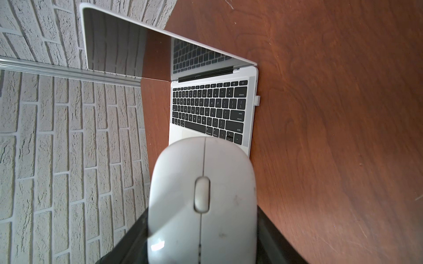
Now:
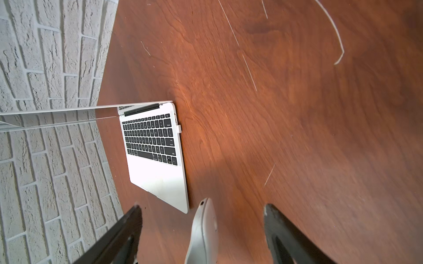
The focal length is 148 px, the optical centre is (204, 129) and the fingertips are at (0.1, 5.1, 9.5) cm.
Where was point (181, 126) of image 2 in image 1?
[260, 98]
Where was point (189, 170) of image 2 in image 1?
[257, 154]
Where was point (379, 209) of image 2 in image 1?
out of view
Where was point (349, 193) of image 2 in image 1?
out of view
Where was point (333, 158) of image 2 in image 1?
out of view
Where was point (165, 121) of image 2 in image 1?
[238, 89]
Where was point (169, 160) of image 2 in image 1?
[230, 136]
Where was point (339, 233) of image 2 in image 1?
out of view
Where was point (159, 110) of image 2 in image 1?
[231, 76]
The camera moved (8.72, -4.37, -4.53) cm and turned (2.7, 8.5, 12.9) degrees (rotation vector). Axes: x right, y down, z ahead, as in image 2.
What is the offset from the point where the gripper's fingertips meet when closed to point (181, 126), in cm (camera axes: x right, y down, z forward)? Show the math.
Match in image 1: (260, 98)
Lens distortion: small
Corrected for the turn = (260, 98) rotated by (-2.7, -8.5, -12.9) degrees = (229, 98)
Shift in x = 229 - 181 = 48 px
Pixels from centre = 229 - 204 = 25 px
Depth = (focal length * move right - pixels from centre * move ahead) / shift = (148 * 8.72 - 25 * (-4.53)) / 48 = (1290.56 - (-113.25)) / 48 = 1403.81 / 48 = 29.2 cm
Right of the camera = (x - centre x) * depth / focal length = (181 - 204) * 29.2 / 148 = -4.5 cm
Down from the camera = (y - centre y) * depth / focal length = (126 - 129) * 29.2 / 148 = -0.6 cm
From the fingertips = (right, down, depth) - fingertips = (-4.5, -0.6, 29.2) - (0.1, 5.1, 9.5) = (-4.6, -5.7, 19.7) cm
Between the fingers? no
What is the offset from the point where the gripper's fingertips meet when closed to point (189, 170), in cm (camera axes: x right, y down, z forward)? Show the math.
Match in image 1: (257, 154)
Lens distortion: small
Corrected for the turn = (257, 154) rotated by (-2.7, -8.5, -12.9) degrees = (239, 150)
Shift in x = 239 - 189 = 50 px
Pixels from centre = 239 - 204 = 35 px
Depth = (focal length * move right - pixels from centre * move ahead) / shift = (148 * 8.72 - 35 * (-4.53)) / 50 = (1290.56 - (-158.55)) / 50 = 1449.11 / 50 = 29.0 cm
Right of the camera ≈ -2.9 cm
Down from the camera ≈ 7.5 cm
From the fingertips = (right, down, depth) - fingertips = (-2.9, 7.5, 29.0) - (0.1, 5.1, 9.5) = (-3.0, 2.4, 19.5) cm
Between the fingers? no
